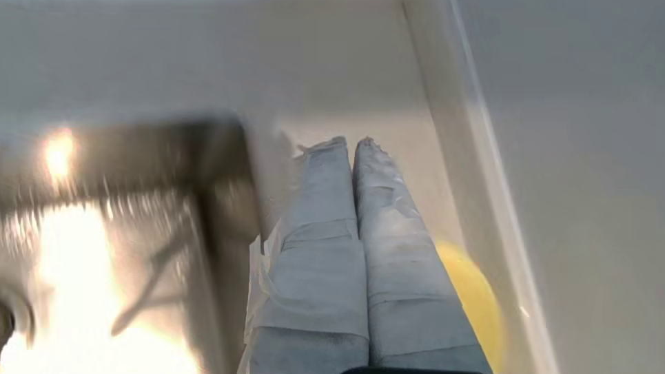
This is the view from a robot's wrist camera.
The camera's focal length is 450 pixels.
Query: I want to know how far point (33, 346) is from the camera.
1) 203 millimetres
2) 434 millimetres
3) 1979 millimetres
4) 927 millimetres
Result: 2
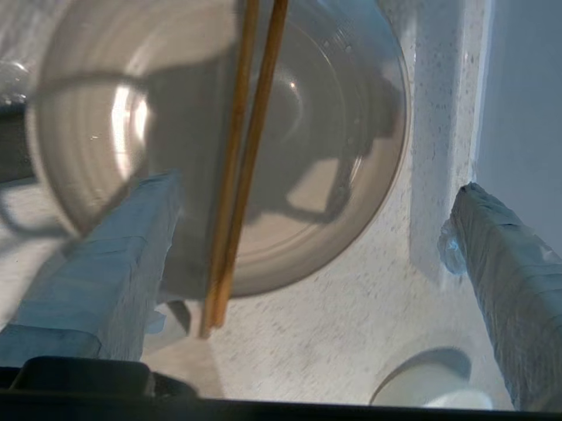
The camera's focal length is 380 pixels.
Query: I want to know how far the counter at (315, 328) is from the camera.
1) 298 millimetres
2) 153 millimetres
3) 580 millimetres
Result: 1
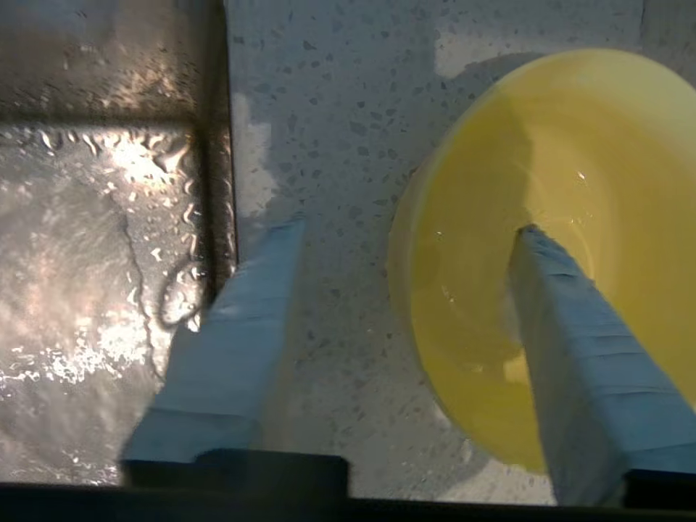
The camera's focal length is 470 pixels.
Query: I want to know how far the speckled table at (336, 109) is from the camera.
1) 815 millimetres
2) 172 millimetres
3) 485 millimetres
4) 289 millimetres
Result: 2
